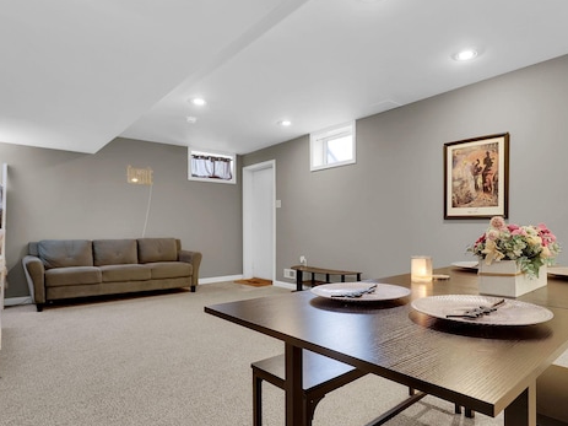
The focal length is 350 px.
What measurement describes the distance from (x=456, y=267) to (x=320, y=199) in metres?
3.34

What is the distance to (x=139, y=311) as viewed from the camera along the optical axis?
425cm

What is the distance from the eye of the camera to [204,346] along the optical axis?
9.58 feet

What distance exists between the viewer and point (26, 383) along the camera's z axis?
2.34m

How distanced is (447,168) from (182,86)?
2.83 metres

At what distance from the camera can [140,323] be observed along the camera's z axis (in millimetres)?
3707

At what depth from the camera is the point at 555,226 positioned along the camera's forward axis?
107 inches

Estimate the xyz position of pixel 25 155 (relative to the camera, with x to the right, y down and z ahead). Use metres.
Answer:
(-3.43, -0.76, 5.11)

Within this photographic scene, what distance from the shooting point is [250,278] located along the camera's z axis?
22.2 ft

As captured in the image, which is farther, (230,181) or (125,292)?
(230,181)

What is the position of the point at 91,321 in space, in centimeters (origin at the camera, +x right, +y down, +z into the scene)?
(-199, 114, 385)

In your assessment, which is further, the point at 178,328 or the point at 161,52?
the point at 178,328

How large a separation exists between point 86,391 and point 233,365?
88cm

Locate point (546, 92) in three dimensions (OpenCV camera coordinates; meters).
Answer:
(2.25, -1.03, 2.80)

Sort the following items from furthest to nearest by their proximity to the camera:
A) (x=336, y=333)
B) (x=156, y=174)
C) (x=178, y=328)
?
(x=156, y=174) > (x=178, y=328) > (x=336, y=333)

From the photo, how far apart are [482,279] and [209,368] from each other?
2.00 meters

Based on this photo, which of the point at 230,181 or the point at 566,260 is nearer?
the point at 566,260

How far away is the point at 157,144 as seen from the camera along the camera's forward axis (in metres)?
6.05

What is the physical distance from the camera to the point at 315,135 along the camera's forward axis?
5184 millimetres

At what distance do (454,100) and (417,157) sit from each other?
0.68 meters

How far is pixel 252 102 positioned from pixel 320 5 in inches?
73.5

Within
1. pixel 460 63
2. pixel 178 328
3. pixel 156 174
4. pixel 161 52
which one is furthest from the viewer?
pixel 156 174

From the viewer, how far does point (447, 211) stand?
11.3 ft
